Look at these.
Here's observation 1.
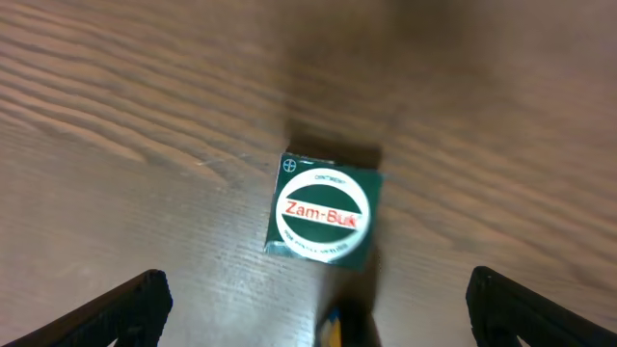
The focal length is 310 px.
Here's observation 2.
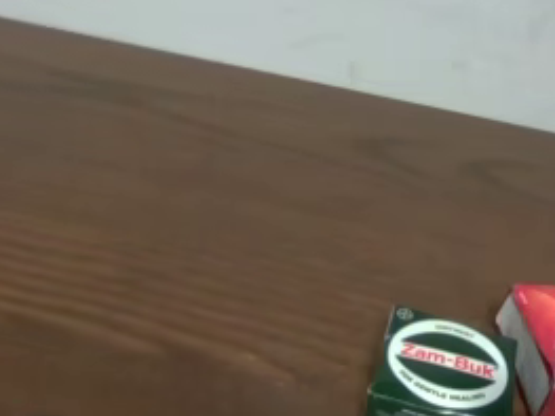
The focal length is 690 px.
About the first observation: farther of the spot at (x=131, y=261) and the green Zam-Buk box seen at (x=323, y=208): The spot at (x=131, y=261).
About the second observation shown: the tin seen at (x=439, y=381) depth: 29.1 cm.
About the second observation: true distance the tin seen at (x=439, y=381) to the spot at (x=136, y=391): 13.2 cm.
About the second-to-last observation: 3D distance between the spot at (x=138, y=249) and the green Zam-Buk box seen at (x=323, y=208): 14.1 cm.
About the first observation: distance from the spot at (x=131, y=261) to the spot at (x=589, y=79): 33.5 cm.
